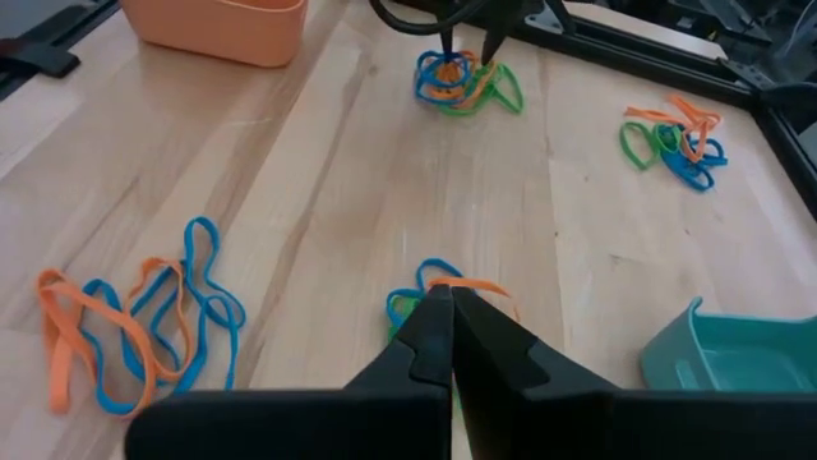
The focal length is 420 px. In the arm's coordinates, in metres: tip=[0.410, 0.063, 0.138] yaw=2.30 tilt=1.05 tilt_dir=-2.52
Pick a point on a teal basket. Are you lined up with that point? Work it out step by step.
Teal basket: pixel (716, 352)
Where the gripper would land, going straight down: (378, 435)
Offset right in the picture ≈ 0.241 m
Offset up in the picture ≈ 0.066 m
Picture right, in the arm's axes = (cos(yaw), sin(yaw)) = (cos(2.30), sin(2.30)) = (-0.666, 0.746)
Picture up, in the arm's axes = (-sin(yaw), cos(yaw)) = (-0.746, -0.666)
Move = offset right × picture right + offset up × picture up = 0.241 × (-0.666, 0.746) + 0.066 × (-0.746, -0.666) = (-0.210, 0.136) m
New position = tip + move = (0.410, 0.063) + (-0.210, 0.136) = (0.200, 0.199) m
Length of the move = √((-0.210)² + 0.136²) = 0.250 m
Lined up (within 0.02 m)? 0.250 ≥ 0.02, so no
